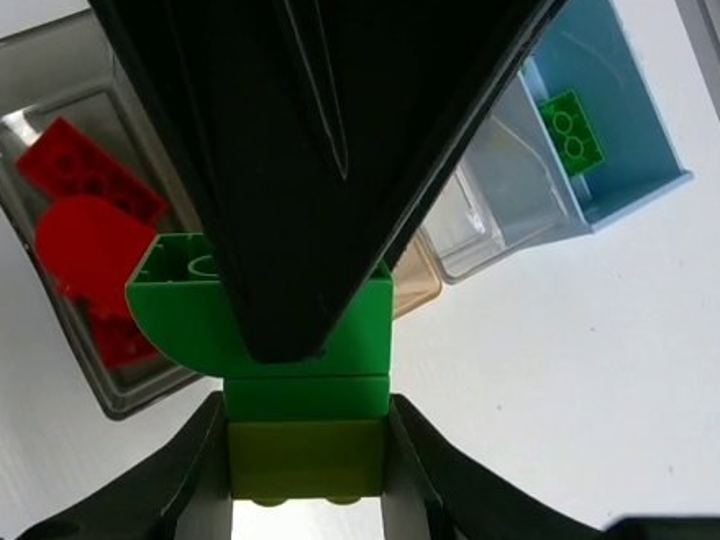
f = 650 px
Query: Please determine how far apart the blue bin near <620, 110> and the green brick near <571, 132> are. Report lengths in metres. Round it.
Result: 0.03 m
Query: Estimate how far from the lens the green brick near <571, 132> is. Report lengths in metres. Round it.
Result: 0.40 m
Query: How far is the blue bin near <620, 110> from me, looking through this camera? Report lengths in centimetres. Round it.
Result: 38 cm
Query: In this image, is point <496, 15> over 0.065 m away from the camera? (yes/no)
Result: yes
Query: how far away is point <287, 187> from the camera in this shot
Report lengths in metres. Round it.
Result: 0.10 m
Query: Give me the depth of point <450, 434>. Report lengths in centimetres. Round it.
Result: 37 cm
